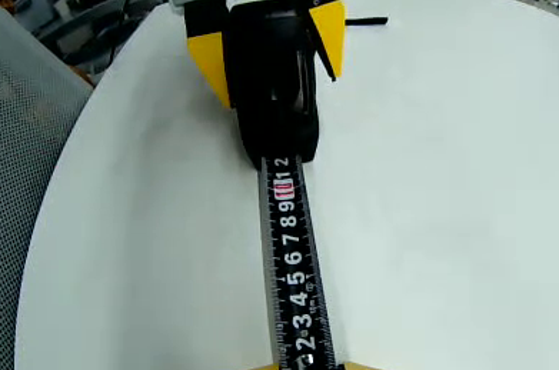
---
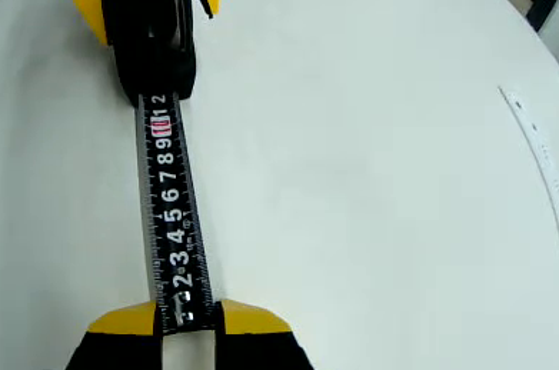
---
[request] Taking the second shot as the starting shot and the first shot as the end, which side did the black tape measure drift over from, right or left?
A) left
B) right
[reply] A) left
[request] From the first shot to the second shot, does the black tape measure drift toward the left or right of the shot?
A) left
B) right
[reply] A) left
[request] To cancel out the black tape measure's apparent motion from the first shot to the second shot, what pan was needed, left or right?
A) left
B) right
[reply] A) left
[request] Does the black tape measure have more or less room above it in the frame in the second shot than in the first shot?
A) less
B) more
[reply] A) less
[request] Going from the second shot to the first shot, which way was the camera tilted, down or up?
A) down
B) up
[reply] B) up
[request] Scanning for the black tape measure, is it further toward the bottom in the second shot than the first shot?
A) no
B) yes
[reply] A) no
